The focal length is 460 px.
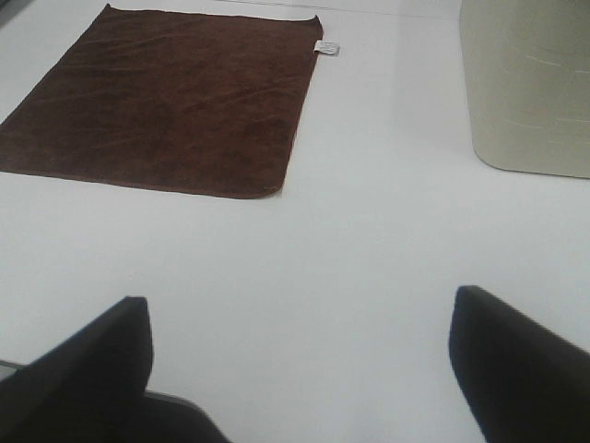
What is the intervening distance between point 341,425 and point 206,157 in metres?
0.283

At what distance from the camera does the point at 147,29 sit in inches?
24.35

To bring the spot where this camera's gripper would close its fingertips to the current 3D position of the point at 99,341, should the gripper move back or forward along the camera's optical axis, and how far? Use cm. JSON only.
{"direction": "back", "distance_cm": 2.8}

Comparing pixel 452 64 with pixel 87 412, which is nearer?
pixel 87 412

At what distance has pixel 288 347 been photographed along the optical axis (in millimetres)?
354

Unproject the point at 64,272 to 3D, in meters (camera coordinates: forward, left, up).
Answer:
(0.396, 0.197, -0.057)

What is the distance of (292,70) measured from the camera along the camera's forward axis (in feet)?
1.851

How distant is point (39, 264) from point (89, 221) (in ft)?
0.179

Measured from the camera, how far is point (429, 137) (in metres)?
0.493

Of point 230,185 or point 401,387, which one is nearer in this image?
point 401,387

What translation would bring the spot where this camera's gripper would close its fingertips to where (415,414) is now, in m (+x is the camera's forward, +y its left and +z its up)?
(0.203, -0.083, -0.114)

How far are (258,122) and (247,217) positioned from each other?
0.129m

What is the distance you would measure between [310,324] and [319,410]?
6.3 centimetres

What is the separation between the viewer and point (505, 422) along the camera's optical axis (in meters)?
0.095

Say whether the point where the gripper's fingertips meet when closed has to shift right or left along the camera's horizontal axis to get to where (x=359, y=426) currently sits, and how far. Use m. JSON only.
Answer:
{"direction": "right", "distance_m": 0.044}

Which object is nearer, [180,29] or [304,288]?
[304,288]

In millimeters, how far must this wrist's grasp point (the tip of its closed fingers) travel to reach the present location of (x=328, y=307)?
260

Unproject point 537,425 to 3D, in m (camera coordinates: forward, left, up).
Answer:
(0.083, -0.043, -0.039)

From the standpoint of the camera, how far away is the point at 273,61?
57.6 cm

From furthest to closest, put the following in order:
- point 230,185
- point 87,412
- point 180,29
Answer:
1. point 180,29
2. point 230,185
3. point 87,412

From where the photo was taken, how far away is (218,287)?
38.6 cm

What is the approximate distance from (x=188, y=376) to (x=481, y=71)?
38.8cm

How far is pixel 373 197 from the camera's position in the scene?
1.456ft

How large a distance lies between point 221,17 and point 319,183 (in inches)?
12.73

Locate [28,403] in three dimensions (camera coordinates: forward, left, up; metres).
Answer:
(0.073, 0.042, -0.031)

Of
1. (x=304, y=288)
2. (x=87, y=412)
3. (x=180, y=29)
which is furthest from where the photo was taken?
(x=180, y=29)

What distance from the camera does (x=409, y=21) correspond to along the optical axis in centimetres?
62.9
